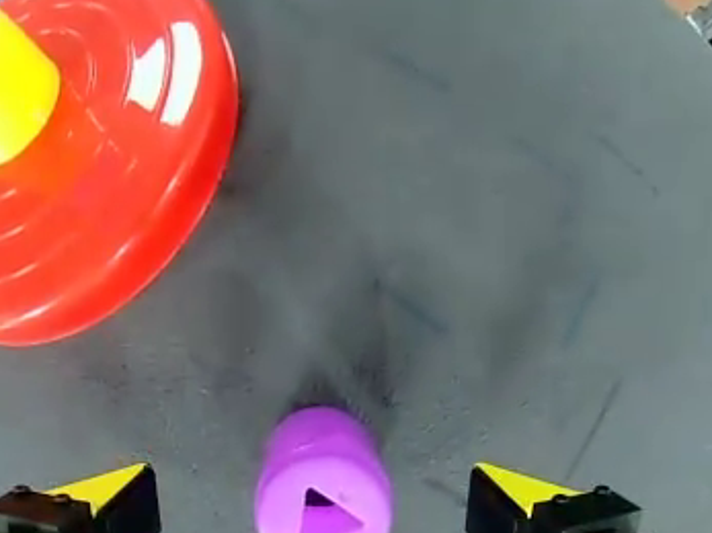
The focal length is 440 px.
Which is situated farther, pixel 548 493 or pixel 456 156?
pixel 456 156

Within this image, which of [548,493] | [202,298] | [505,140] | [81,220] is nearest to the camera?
[548,493]

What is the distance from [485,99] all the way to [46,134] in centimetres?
16.2

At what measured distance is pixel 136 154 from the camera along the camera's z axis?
0.120 metres

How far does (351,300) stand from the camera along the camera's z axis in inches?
5.47

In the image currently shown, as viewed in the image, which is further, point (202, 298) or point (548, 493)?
point (202, 298)

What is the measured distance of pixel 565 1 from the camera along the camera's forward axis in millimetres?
176

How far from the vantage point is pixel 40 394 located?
122 mm

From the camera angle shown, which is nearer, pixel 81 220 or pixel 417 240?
pixel 81 220

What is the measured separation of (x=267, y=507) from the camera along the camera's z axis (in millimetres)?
78

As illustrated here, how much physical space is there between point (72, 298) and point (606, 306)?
0.610ft

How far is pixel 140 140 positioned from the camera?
121 millimetres

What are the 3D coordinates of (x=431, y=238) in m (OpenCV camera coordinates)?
(0.026, -0.010, 0.145)

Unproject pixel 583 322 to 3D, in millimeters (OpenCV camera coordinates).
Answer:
(85, 19, 146)

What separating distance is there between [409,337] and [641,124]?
15.3cm

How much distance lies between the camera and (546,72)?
0.539 ft

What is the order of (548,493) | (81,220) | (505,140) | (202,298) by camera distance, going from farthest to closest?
(505,140)
(202,298)
(81,220)
(548,493)

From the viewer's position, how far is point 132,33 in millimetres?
126

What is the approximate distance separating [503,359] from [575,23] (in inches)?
6.72

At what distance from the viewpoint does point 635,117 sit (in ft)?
0.544

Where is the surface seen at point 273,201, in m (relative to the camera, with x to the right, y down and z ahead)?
(-0.027, -0.022, 0.142)

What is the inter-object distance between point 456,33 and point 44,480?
24.3 cm
